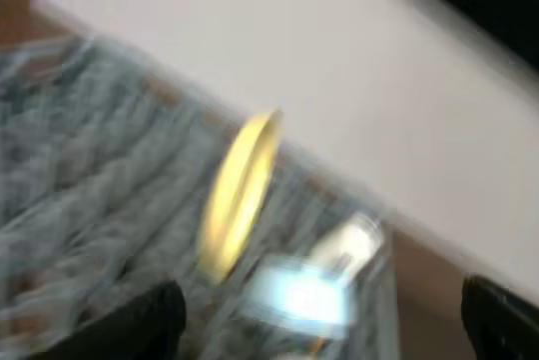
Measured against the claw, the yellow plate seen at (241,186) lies left.
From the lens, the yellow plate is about 274 mm away.
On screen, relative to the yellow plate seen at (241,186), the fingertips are lower.
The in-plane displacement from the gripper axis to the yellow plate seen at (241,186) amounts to 65 mm to the left and 53 mm down.
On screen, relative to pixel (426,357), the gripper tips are higher.
